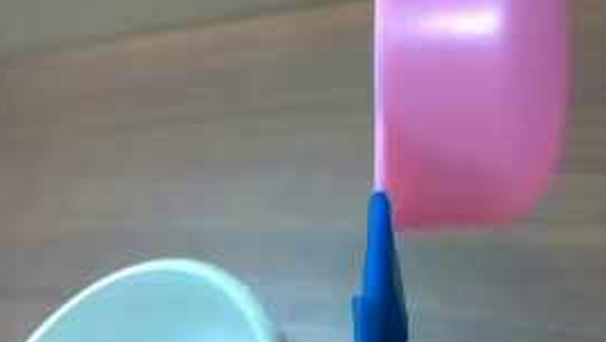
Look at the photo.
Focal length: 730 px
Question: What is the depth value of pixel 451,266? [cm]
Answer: 35.1 centimeters

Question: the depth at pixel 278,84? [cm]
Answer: 50.3 centimeters

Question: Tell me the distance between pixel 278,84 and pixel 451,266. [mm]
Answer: 205 millimeters

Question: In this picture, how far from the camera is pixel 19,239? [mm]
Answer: 584 millimeters

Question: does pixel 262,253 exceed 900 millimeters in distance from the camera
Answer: no

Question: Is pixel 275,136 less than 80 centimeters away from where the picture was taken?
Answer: yes

